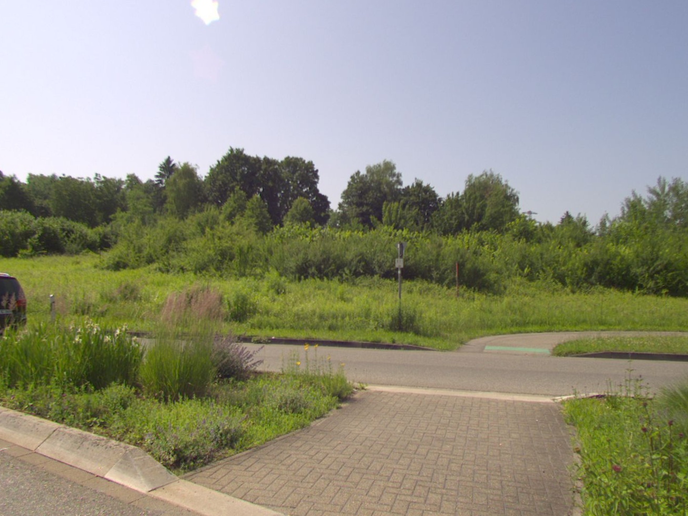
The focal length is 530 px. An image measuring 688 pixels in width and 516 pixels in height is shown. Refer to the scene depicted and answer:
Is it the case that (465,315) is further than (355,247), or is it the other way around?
(355,247)

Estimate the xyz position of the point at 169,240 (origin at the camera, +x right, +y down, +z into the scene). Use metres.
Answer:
(-12.26, -1.20, 36.74)

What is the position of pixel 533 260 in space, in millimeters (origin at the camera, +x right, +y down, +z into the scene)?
(10094, 128, 28292)

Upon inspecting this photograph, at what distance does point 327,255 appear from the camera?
1035 inches

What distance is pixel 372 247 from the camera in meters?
27.2

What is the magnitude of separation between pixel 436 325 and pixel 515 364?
4.74 meters

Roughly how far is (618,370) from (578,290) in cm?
1776

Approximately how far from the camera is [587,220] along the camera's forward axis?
5491 centimetres

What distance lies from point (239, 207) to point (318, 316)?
65467 mm

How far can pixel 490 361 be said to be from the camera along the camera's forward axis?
10344 mm

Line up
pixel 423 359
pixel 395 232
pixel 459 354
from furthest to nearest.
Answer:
pixel 395 232 > pixel 459 354 > pixel 423 359

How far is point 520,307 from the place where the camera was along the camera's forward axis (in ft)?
67.4

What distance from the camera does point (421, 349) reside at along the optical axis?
1229cm

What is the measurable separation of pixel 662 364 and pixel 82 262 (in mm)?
40264

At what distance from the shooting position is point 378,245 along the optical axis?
26542mm

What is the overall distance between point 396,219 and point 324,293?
20.0 m

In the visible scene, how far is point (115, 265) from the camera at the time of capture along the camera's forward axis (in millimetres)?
33286

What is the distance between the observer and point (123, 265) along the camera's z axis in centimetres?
3357

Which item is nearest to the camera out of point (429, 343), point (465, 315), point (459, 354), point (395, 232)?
point (459, 354)

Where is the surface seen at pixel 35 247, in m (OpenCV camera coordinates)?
(-26.65, -0.82, 44.79)

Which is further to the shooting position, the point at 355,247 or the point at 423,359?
the point at 355,247

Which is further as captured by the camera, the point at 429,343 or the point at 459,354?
the point at 429,343

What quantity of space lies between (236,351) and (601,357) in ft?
26.2
